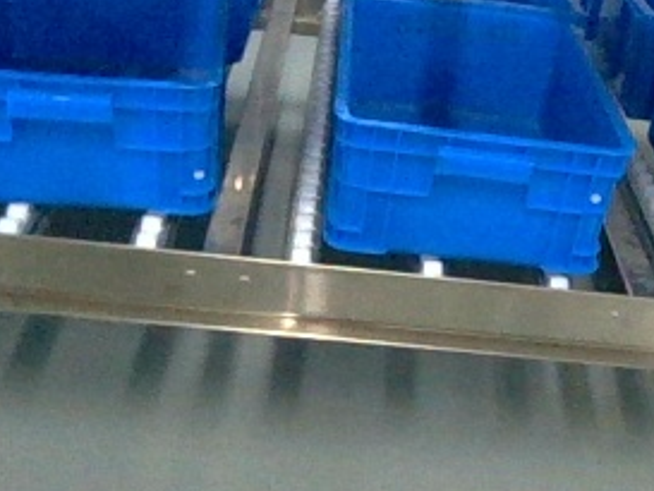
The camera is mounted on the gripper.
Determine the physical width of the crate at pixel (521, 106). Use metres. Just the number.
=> 0.32
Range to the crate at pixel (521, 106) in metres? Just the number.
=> 1.43
